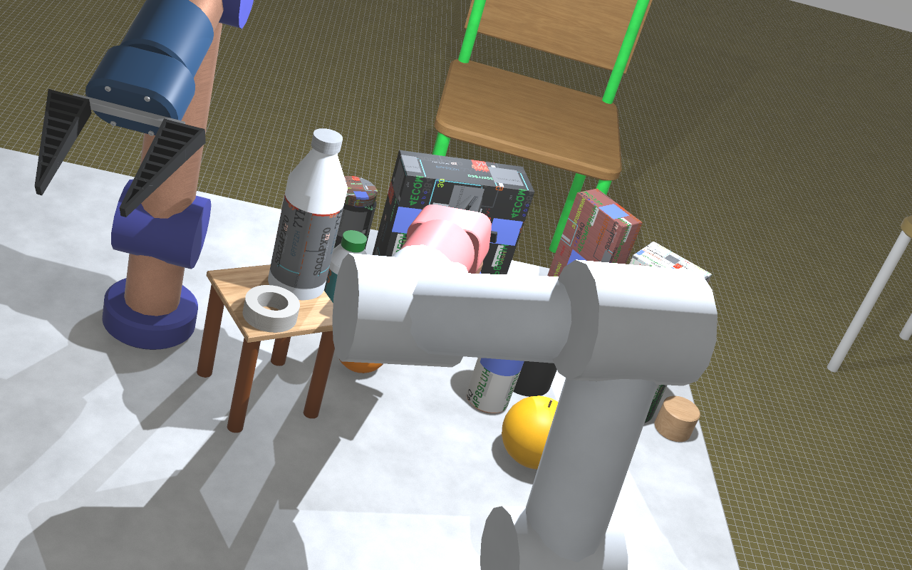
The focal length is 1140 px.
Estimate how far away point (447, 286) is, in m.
0.97
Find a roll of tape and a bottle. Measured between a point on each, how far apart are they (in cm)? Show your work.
Roll of tape: at (268, 316), depth ≈ 115.1 cm
Bottle: at (310, 219), depth ≈ 116.4 cm
Offset across the image ≈ 10.7 cm
Depth offset = 116.4 - 115.1 = 1.3 cm
Distance = √(offset across the image² + depth offset²) = √(10.7² + 1.3²) = 10.8 cm
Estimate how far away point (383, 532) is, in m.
1.16
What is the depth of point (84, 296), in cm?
135.1
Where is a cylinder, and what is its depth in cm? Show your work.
Location: (677, 418)
Edge pixels: (667, 438), (687, 399)
Span in the image = √((687 - 667)² + (438 - 399)²) = 44 px
Physical span ≈ 5.6 cm
Depth = focal length · physical span / span in the image = 1140 · 5.6 / 44 = 145.1 cm
